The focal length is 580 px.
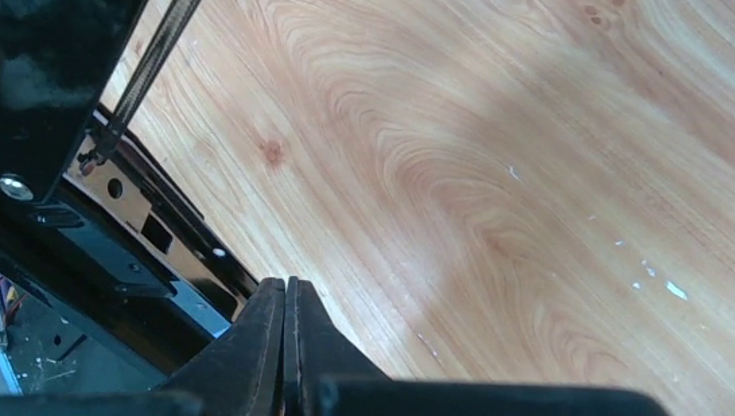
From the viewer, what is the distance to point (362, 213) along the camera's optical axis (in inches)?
11.64

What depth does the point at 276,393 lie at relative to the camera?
3.08 inches

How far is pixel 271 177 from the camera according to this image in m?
0.317

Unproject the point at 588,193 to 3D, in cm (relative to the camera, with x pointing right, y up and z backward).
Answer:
(9.3, 0.6, -26.3)

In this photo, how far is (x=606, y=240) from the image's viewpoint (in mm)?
257

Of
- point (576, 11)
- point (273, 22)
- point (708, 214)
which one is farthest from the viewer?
point (273, 22)

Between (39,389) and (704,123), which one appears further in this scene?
(39,389)

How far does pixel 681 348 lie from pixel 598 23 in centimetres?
14.1

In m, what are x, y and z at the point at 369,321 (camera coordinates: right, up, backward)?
(0.000, -0.056, -0.286)

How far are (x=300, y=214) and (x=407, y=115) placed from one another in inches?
2.95

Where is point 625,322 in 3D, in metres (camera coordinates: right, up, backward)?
(0.104, -0.047, -0.250)

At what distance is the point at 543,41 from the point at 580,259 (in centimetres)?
10.0

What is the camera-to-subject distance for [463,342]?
27.0 centimetres

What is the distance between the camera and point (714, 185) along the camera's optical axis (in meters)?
0.248

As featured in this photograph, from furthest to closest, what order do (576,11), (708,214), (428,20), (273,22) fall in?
(273,22) → (428,20) → (576,11) → (708,214)

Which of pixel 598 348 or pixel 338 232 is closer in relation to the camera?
pixel 598 348

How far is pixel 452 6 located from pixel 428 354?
6.69 inches

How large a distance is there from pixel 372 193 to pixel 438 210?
0.035 meters

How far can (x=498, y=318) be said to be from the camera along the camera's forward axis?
267 millimetres

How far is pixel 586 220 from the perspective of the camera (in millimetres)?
261

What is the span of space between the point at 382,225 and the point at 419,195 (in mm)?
23

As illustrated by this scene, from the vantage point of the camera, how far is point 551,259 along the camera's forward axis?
0.263 m

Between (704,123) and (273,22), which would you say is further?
(273,22)
